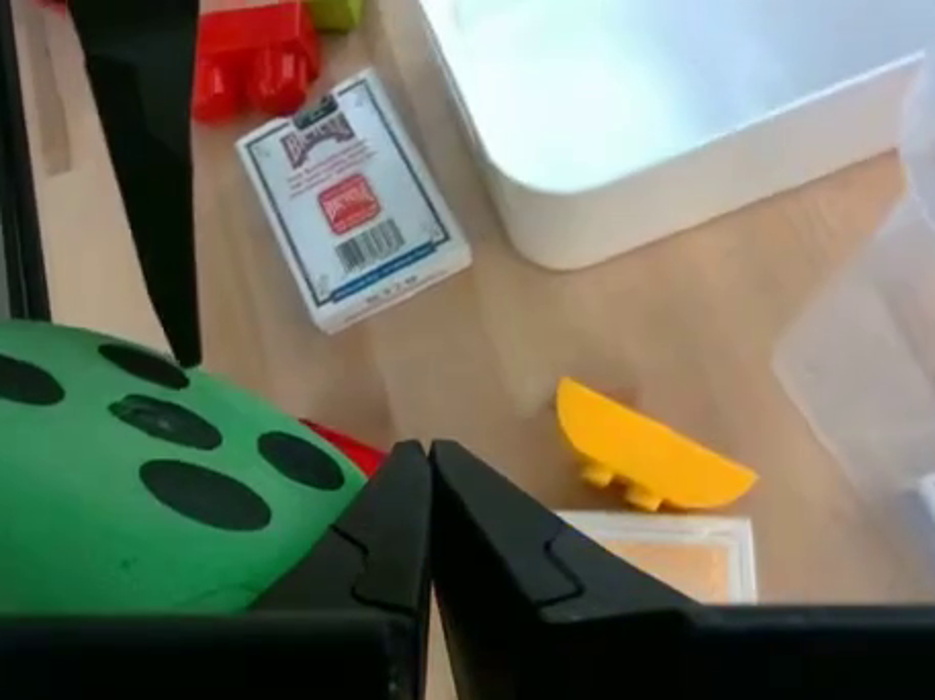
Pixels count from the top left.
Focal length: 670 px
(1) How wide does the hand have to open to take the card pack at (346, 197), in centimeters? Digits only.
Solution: 6.6
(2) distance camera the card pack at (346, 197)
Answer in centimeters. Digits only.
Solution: 26.9
